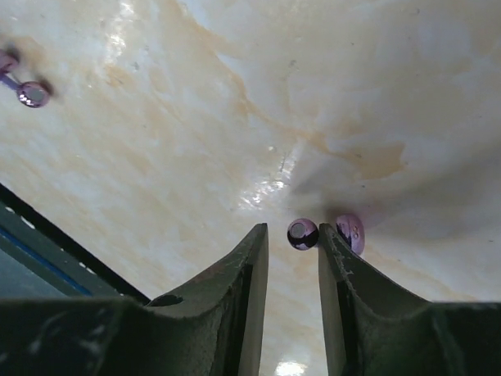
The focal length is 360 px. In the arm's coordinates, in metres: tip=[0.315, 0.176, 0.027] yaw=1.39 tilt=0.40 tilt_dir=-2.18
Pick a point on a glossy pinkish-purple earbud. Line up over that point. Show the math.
Glossy pinkish-purple earbud: pixel (304, 233)
Going straight down, the gripper lands at: (293, 230)
Error right in the picture: about 0.005 m
Error up in the picture: about 0.001 m
Picture right, in the arm's axes = (cos(yaw), sin(yaw)) = (cos(1.39), sin(1.39)) = (0.180, 0.984)
Picture up, in the arm's axes = (-sin(yaw), cos(yaw)) = (-0.984, 0.180)
Move = error right * picture right + error up * picture up = 0.005 * (0.180, 0.984) + 0.001 * (-0.984, 0.180) = (0.000, 0.005) m
Goal = tip + move = (0.315, 0.176) + (0.000, 0.005) = (0.315, 0.181) m
Length of the move = sqrt(0.000^2 + 0.005^2) = 0.005 m
Already lined up (within 0.02 m)? 0.005 < 0.02, so yes
